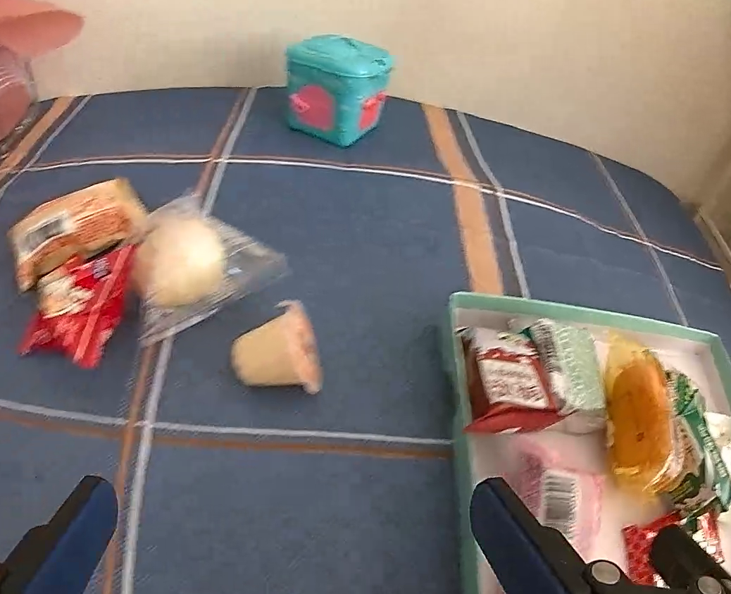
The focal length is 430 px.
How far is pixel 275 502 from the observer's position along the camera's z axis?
18.3 centimetres

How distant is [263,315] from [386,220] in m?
0.123

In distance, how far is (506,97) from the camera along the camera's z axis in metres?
0.461

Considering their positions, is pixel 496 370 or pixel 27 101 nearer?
pixel 496 370

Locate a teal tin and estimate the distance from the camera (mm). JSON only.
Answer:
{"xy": [339, 87], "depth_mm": 327}

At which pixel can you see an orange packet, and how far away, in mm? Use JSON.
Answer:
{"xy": [75, 227], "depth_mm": 225}

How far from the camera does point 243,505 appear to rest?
0.179m

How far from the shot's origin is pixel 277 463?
0.195 m

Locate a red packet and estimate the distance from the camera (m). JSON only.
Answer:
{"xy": [79, 316], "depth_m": 0.186}

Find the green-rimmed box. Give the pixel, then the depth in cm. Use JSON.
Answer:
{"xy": [502, 462], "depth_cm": 21.6}

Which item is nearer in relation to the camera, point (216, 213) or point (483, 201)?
point (216, 213)

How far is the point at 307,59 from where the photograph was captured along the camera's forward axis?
1.053 ft

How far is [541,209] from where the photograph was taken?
0.372 m

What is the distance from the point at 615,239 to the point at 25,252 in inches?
19.46

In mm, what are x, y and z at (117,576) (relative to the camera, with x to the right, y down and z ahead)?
(-109, 125, 142)

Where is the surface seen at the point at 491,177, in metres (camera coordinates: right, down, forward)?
(0.121, -0.114, 0.386)

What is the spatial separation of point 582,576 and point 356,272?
0.760 feet

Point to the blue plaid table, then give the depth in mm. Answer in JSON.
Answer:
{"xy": [294, 580], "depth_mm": 162}

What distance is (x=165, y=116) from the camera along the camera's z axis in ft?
1.216

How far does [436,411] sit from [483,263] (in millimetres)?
127

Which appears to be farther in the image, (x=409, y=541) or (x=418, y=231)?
(x=418, y=231)

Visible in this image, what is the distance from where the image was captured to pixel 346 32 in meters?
0.400
